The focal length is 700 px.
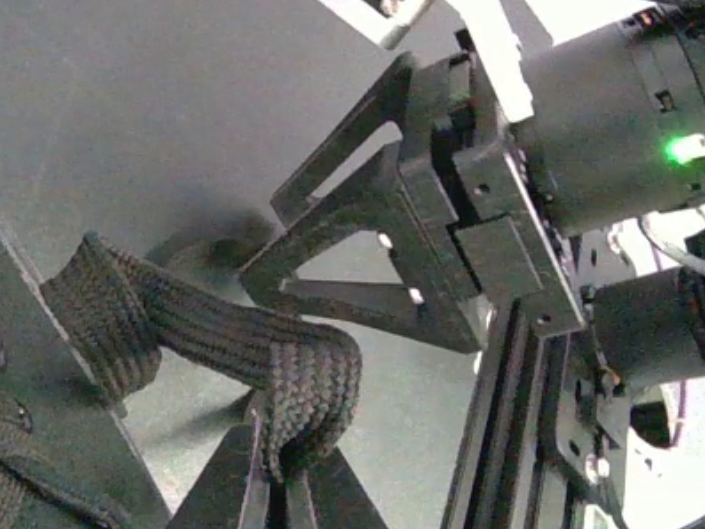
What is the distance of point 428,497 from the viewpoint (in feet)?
1.01

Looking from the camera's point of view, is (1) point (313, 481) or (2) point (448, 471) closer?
(1) point (313, 481)

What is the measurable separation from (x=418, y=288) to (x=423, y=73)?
69mm

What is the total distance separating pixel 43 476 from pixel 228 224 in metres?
0.14

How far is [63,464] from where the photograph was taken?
0.15m

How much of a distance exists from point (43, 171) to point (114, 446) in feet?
0.32

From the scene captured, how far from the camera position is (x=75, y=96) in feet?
0.76

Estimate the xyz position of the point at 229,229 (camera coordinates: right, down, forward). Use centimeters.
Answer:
(-4.7, -1.3, 26.6)

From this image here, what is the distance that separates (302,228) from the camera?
0.21m

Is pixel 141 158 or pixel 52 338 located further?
pixel 141 158

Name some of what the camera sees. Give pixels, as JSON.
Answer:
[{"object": "flat black lace", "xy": [235, 348]}]

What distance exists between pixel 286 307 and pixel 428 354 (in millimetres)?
115

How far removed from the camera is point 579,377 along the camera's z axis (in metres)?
0.41

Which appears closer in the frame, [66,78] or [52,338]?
[52,338]

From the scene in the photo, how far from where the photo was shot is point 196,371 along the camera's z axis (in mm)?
237

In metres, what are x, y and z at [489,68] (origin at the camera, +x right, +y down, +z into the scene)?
(0.036, -0.052, 0.187)

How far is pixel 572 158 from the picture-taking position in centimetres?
19.4

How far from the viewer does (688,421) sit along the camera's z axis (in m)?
0.53
